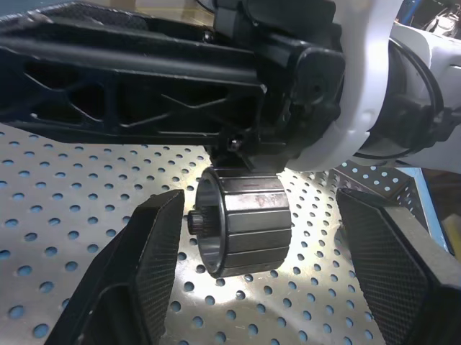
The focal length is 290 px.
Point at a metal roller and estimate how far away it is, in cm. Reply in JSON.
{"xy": [239, 221], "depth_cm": 8.6}
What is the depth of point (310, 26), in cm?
7.6
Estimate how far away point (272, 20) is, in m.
0.07
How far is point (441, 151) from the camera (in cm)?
13.0
